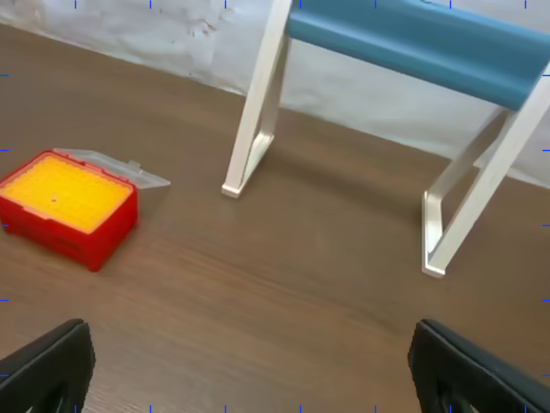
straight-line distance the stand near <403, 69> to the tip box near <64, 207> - 38cm
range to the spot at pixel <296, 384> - 35cm
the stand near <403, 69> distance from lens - 41cm
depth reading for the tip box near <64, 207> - 37cm
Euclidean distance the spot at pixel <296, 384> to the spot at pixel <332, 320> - 8cm
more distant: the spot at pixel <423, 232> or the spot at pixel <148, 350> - The spot at pixel <423, 232>
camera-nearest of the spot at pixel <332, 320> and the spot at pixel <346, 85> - The spot at pixel <332, 320>
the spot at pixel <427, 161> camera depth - 70cm
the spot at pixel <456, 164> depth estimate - 54cm
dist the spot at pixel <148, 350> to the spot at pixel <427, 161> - 58cm
